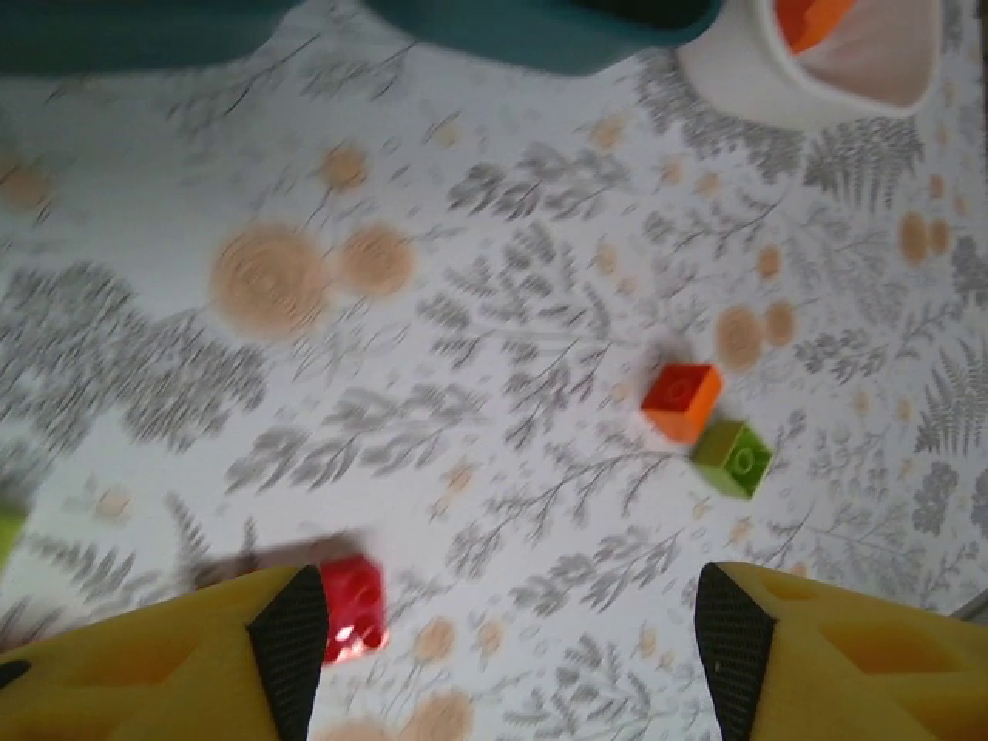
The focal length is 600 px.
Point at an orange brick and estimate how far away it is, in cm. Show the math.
Pixel: (681, 402)
Endpoints: (664, 434), (698, 365)
Apparent span = sqrt((698 - 664)**2 + (434 - 365)**2) = 77 px
Physical span ~ 4.0 cm
Depth = focal length * physical span / apparent span = 600 * 4.0 / 77 = 31.2 cm
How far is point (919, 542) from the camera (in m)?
0.46
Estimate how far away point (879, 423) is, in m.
0.43
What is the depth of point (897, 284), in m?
0.44
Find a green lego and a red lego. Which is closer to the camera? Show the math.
Green lego: at (732, 456), depth ~ 32.1 cm
Red lego: at (351, 579), depth ~ 21.9 cm
Comparison: 21.9 < 32.1
Closer to the camera: red lego
